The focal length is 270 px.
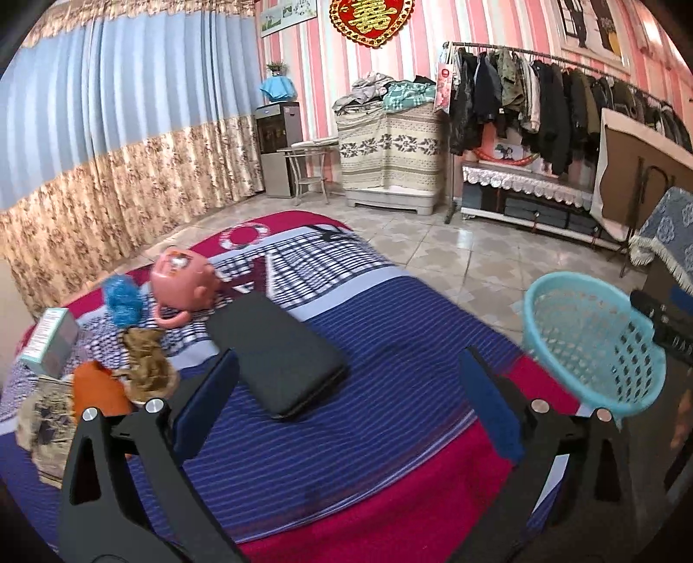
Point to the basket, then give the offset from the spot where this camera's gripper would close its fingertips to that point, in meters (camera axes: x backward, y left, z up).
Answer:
(558,285), offset (-0.176, -0.317, 0.020)

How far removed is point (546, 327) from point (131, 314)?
59.2cm

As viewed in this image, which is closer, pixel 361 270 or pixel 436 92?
pixel 361 270

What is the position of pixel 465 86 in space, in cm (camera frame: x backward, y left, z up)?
(-122.9, -74.0, 117.0)

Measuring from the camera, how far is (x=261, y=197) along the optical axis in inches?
109.00

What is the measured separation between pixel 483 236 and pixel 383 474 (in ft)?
5.665

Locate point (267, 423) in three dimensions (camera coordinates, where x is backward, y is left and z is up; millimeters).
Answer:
(-173, 59, -111)

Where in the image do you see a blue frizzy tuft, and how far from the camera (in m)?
(123, 298), 0.250 m

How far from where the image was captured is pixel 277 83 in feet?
6.989

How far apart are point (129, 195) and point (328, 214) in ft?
5.700

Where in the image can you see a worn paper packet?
(47, 425)

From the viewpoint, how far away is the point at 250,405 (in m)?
0.188

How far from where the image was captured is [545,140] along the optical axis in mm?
1160

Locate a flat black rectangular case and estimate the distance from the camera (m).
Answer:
[277,351], 0.220 m

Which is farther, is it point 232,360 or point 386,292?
point 386,292

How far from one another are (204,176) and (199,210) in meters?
0.343

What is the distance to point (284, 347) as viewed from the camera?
22.3 cm

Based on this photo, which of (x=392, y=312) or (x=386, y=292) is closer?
(x=392, y=312)

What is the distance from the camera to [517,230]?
164.0 centimetres

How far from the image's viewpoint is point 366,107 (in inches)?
65.12

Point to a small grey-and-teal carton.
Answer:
(50, 341)

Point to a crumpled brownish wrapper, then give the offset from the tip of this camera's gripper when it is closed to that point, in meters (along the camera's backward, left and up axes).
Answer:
(147, 364), offset (-0.042, 0.170, -0.040)

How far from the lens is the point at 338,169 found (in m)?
2.363
